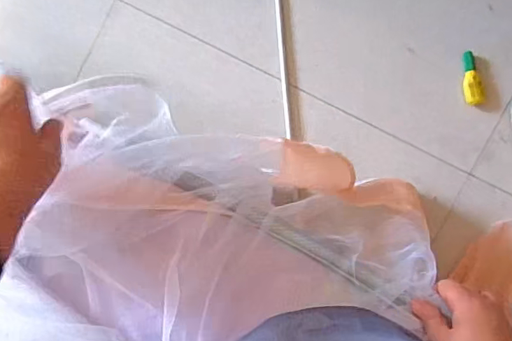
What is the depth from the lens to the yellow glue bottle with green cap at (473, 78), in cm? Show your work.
Edges: (467, 51), (476, 107)
Real size across the view ~ 10.4 cm
Apparent size = sqrt((476 - 467)**2 + (107 - 51)**2) = 57 px
Focal length ~ 480 px
Depth = focal length * real size / apparent size = 480 * 10.4 / 57 = 87.6 cm
